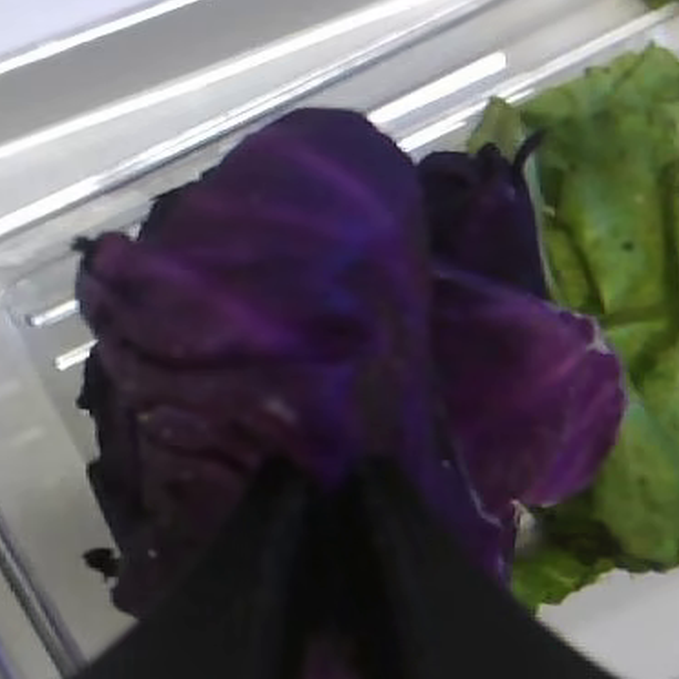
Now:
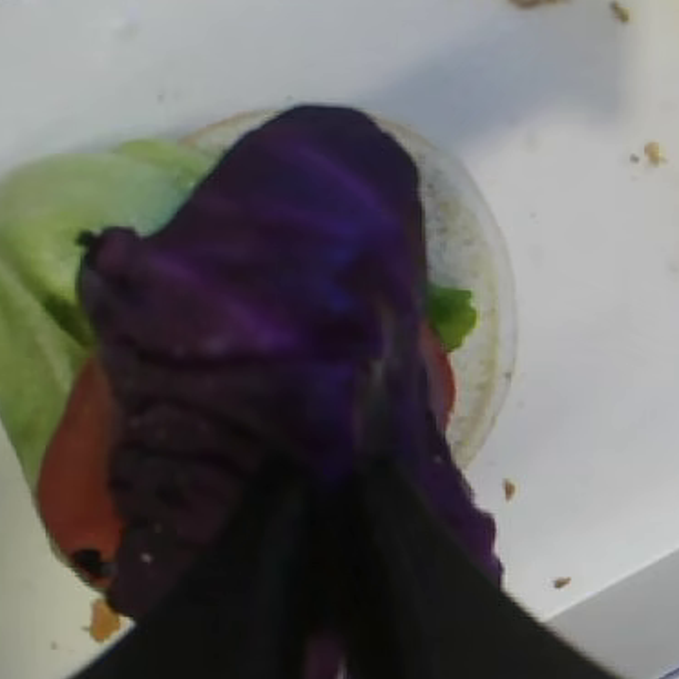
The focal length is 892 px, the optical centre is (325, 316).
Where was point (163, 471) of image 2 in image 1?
moved
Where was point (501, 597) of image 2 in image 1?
on the gripper
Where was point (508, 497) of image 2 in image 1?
out of view
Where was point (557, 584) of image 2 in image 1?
out of view
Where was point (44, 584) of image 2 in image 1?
out of view
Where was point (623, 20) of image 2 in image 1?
out of view
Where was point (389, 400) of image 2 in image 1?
moved
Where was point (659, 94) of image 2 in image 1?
out of view
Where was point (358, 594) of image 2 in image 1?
on the gripper
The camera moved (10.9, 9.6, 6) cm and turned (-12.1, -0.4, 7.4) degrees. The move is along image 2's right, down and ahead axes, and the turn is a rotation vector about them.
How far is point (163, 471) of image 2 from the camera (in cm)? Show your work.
Match in image 1: it moved, so can't triangulate
Depth by eye ≈ 12.3 cm
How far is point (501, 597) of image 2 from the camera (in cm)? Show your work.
Match in image 1: it moves with the camera, so can't triangulate
Depth by eye ≈ 8.2 cm
